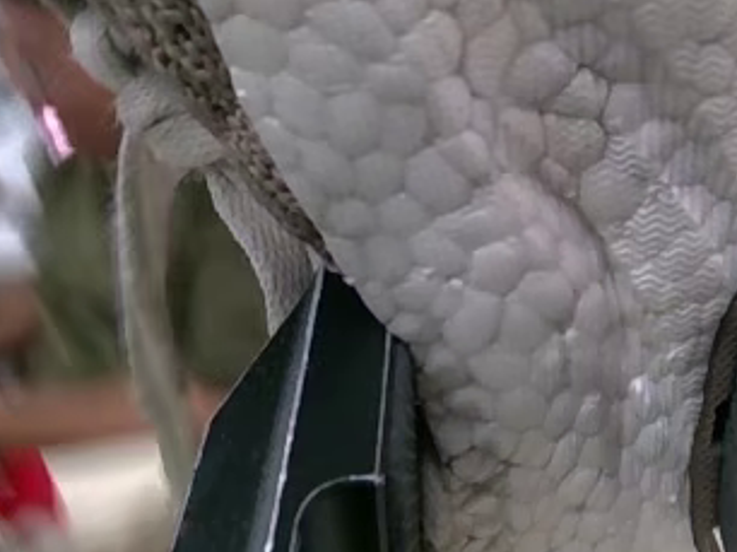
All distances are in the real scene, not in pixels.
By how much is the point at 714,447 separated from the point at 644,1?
0.137 feet

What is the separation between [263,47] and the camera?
6.0 centimetres

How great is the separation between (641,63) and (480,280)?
0.019 meters

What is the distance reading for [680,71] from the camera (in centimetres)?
6.2

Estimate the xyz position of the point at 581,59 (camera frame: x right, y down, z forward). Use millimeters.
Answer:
(14, -15, 62)

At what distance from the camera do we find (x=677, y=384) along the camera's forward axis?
7.5 centimetres

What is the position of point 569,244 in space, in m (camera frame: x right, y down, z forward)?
(0.015, -0.002, 0.067)

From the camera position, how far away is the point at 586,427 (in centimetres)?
7.4

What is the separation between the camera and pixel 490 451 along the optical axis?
0.075m

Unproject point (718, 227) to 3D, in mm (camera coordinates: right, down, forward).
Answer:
(26, -4, 69)

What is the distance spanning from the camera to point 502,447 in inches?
2.95

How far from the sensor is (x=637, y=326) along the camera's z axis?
7.2cm

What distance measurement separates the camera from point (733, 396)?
0.079 meters

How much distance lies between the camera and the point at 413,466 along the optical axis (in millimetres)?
70

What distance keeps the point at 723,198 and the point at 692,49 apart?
1.2cm

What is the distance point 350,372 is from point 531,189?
0.018 metres

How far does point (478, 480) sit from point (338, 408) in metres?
0.017
